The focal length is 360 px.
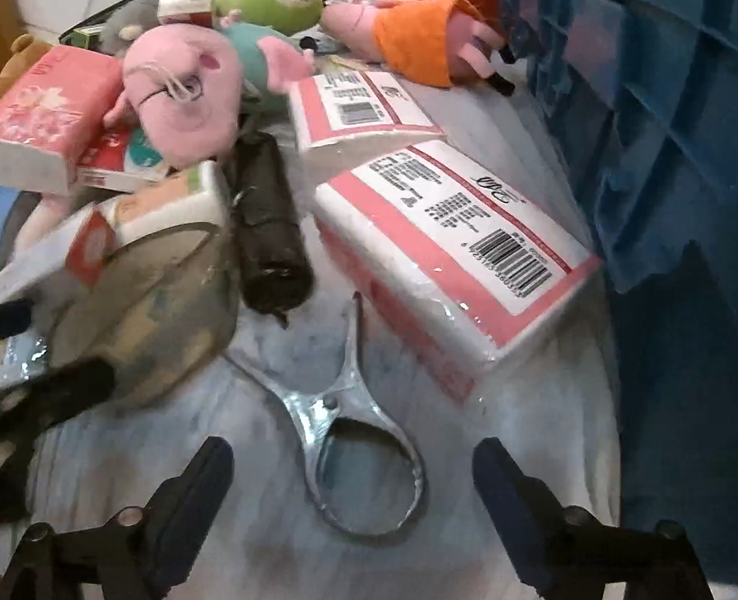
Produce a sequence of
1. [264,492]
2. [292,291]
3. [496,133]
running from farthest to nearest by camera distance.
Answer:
[496,133] → [292,291] → [264,492]

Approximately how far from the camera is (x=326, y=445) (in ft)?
0.47

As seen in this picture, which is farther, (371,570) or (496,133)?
(496,133)

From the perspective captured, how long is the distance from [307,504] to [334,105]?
0.725ft

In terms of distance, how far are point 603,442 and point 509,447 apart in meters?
0.05

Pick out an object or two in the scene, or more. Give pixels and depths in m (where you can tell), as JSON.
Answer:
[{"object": "clear plastic ring-shaped handle", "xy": [360, 458]}, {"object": "blue plastic crate", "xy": [713, 235]}, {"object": "desk", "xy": [254, 587], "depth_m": 0.106}]

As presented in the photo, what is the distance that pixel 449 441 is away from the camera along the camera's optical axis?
143mm

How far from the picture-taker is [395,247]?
143 millimetres

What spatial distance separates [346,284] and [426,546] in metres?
0.13

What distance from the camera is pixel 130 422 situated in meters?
0.14

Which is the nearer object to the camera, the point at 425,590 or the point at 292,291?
the point at 425,590

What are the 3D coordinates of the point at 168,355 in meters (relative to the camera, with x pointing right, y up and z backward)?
(-0.090, -0.023, -0.145)

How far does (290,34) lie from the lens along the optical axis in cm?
32.6

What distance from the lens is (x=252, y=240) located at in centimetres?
17.8

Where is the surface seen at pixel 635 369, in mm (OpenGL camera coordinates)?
(122, -28, -131)

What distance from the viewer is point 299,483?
0.13 m

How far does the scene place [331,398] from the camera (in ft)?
0.49

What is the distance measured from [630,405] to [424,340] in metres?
0.10
